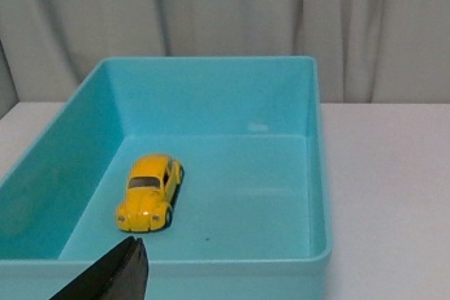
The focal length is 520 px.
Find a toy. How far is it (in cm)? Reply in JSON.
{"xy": [152, 190], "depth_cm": 46.3}
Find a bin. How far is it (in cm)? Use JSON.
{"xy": [277, 295], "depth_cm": 32.9}
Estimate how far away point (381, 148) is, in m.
0.626
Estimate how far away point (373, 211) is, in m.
0.508
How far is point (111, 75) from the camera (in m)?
0.575
